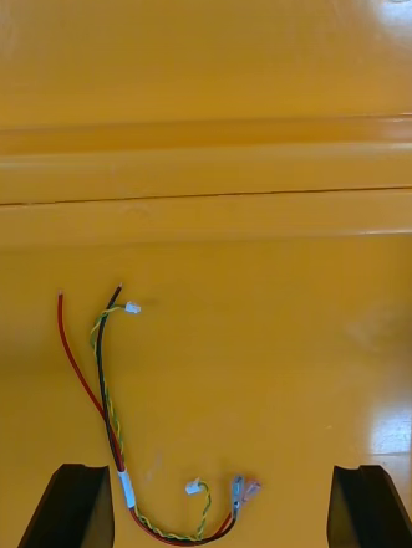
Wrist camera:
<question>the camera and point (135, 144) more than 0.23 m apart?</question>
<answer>No</answer>
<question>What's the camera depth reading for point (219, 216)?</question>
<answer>About 0.155 m</answer>
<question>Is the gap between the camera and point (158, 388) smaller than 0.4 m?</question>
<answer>Yes</answer>
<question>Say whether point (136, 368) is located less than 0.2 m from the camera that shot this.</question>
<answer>No</answer>
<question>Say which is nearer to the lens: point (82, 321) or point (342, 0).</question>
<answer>Point (342, 0)</answer>
